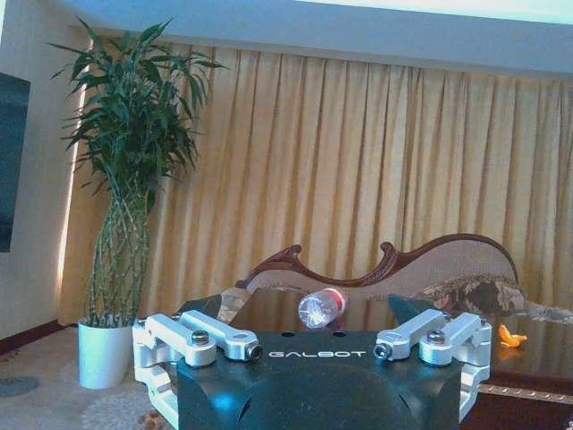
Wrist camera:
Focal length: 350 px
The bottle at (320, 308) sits 65 cm from the camera.
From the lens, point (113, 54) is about 258 cm away.
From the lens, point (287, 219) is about 270 cm away.
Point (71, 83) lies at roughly 258 cm from the camera.
